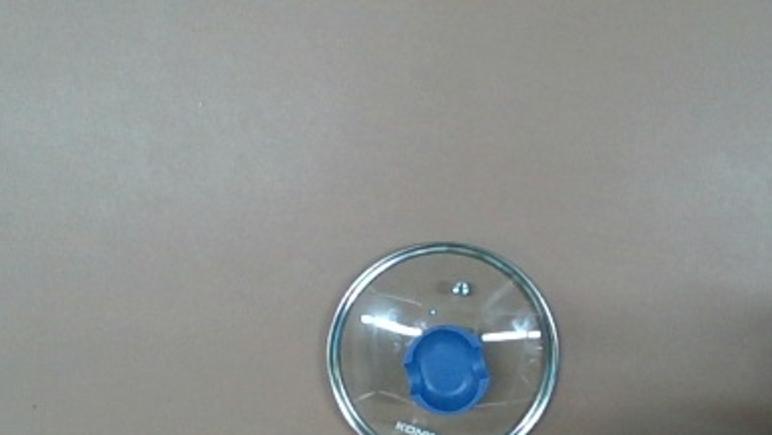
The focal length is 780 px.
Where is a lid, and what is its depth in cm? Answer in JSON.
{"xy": [441, 338], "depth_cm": 52.8}
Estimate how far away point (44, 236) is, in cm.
56.9
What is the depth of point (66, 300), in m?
0.574
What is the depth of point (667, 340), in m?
0.593
